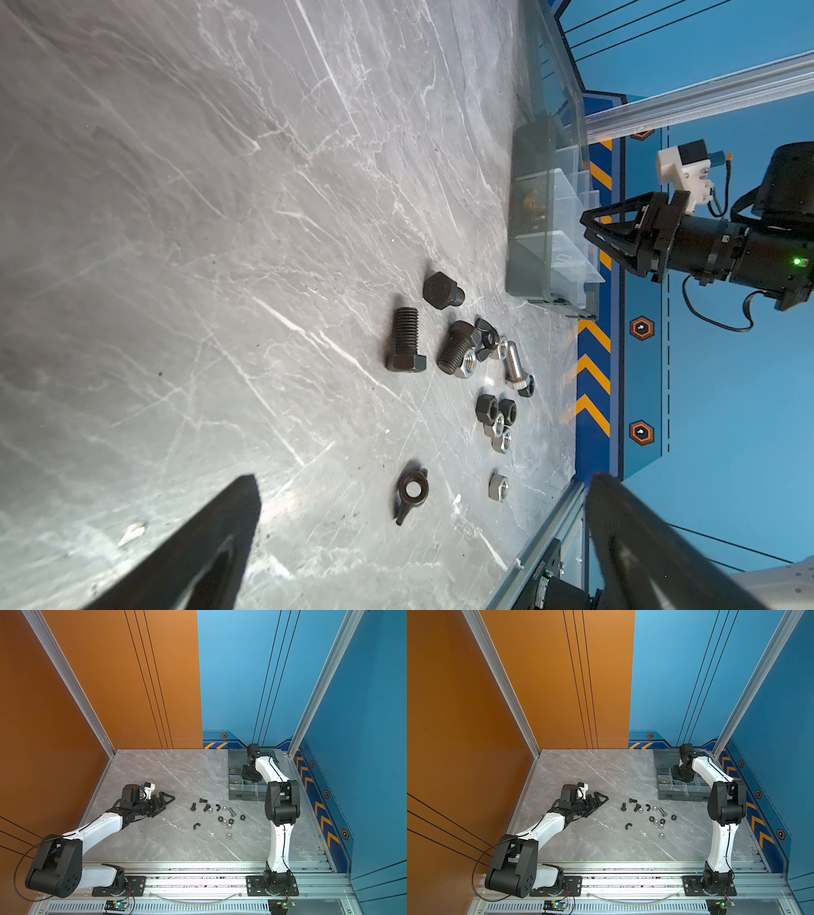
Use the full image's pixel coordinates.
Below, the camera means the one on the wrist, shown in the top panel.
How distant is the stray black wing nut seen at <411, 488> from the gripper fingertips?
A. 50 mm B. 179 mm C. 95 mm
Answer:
B.
